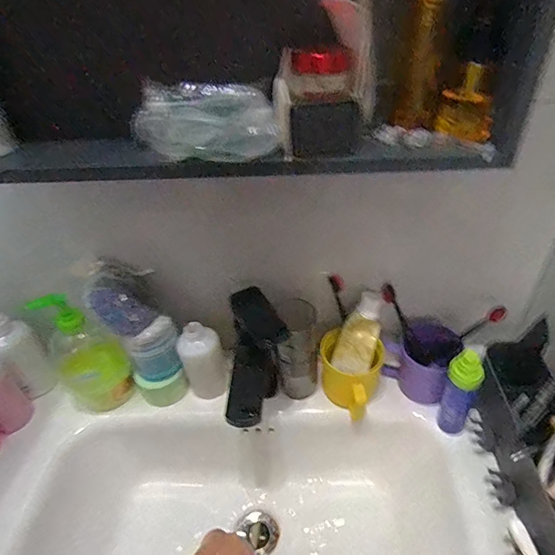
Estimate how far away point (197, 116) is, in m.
0.328
